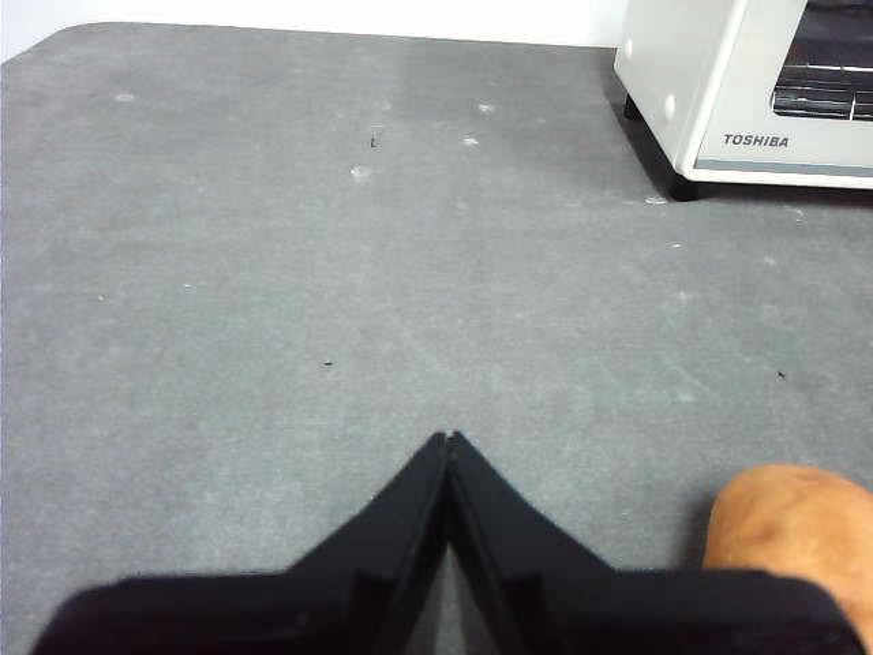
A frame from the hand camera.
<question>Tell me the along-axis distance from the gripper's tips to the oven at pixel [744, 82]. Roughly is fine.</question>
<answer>0.28 m or so.</answer>
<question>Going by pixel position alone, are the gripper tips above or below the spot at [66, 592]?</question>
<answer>The gripper tips appear above the spot at [66, 592] in the picture.</answer>
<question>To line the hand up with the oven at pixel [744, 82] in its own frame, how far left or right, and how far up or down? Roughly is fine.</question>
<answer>Go 0.17 m right and 0.08 m up.</answer>
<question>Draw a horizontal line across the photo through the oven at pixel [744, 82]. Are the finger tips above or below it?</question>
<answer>The finger tips appear below the oven at pixel [744, 82] in the photo.</answer>
